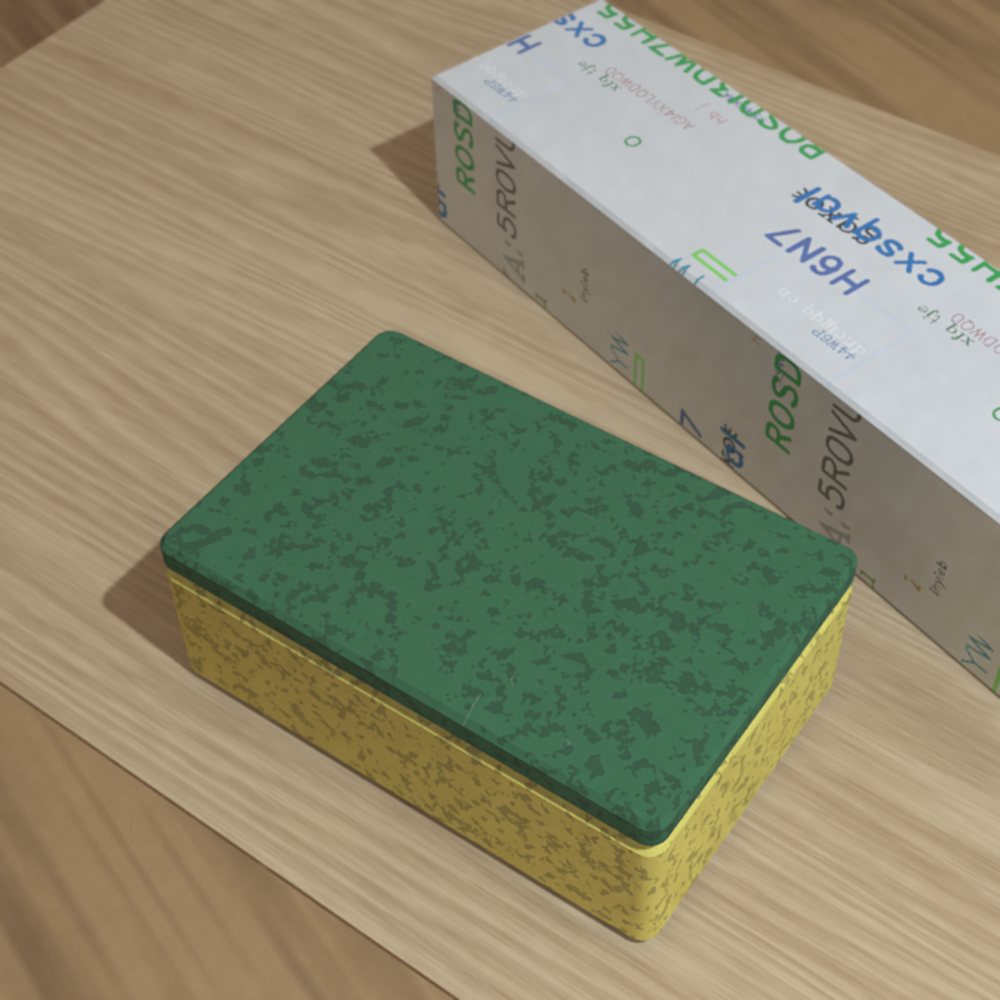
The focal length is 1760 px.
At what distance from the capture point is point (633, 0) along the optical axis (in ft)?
1.454

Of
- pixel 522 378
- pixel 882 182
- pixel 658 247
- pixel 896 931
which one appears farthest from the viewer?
pixel 882 182

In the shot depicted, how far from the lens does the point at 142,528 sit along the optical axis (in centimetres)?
32.8

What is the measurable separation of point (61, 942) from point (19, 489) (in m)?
0.097

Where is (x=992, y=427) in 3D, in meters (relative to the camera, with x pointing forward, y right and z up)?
(0.288, 0.081, 0.012)

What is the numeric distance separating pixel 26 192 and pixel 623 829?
22.4 centimetres

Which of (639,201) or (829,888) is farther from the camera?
(639,201)

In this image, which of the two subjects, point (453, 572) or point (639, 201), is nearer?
point (453, 572)

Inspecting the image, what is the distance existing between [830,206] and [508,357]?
71 millimetres

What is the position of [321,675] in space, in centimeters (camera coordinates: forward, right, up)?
(27.4, -2.8, -2.7)

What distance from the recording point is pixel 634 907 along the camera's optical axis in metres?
0.261

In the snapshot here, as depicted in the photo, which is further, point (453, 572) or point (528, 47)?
point (528, 47)

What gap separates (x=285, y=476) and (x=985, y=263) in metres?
0.131

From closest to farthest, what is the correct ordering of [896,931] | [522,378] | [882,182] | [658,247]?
[896,931], [658,247], [522,378], [882,182]

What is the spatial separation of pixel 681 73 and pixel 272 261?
0.312ft

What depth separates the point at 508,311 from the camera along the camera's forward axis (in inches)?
14.38

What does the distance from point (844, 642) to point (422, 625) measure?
3.24 inches

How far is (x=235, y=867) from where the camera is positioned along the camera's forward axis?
11.10 inches

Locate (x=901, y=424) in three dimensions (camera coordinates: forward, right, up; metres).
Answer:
(0.289, 0.066, 0.012)

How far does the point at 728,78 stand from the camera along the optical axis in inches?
16.45

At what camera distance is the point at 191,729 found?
29.8cm

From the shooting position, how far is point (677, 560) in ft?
0.902

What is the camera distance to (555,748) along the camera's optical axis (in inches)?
9.93
